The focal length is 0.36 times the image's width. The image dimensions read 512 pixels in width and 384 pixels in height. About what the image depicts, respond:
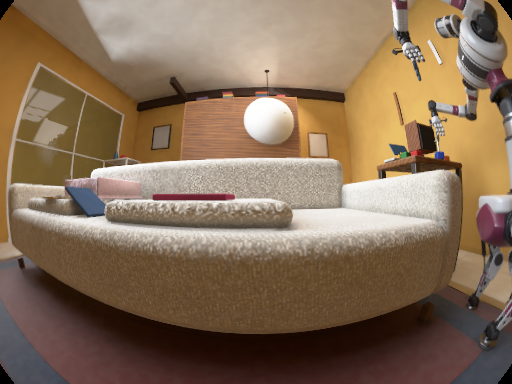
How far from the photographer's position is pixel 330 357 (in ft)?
1.315

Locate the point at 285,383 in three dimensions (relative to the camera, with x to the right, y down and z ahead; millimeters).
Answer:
(83, 540, 319)

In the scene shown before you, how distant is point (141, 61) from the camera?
2.293m

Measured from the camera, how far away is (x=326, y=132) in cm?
370.7

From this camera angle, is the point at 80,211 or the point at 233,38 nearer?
the point at 80,211

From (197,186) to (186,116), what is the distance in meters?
2.366

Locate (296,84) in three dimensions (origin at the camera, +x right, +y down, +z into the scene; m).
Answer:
(0.876, -2.325, 3.494)

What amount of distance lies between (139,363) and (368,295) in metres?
0.724

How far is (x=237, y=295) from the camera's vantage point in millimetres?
388

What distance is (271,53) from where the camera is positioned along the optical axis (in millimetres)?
2534

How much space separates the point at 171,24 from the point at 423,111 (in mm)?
3515

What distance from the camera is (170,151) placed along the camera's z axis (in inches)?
148.37

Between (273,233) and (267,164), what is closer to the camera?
(273,233)

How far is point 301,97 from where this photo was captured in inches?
145.05

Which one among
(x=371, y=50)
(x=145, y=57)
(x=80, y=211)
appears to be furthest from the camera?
(x=145, y=57)

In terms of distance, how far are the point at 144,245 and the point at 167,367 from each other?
0.411 metres

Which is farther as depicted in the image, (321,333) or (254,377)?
(321,333)

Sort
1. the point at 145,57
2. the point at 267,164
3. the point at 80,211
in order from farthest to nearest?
the point at 145,57 > the point at 267,164 > the point at 80,211

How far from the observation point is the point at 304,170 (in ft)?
4.201

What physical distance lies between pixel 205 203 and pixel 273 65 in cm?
336.2

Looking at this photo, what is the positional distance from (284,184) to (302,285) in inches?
36.99

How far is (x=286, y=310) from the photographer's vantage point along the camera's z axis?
0.384m

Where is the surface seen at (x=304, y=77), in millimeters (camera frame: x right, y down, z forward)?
(988, -2333, 3205)
